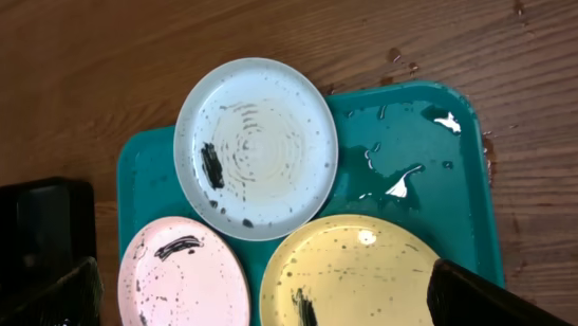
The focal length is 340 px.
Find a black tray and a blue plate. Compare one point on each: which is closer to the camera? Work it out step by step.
Black tray: pixel (39, 216), depth ≈ 53.4 cm
Blue plate: pixel (258, 147), depth ≈ 36.6 cm
Compare the depths: 36.6 < 53.4
Answer: blue plate
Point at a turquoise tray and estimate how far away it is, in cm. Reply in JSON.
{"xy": [435, 163], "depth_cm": 30.3}
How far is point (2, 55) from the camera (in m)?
0.63
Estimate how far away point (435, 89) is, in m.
0.30
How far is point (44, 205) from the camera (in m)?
0.53
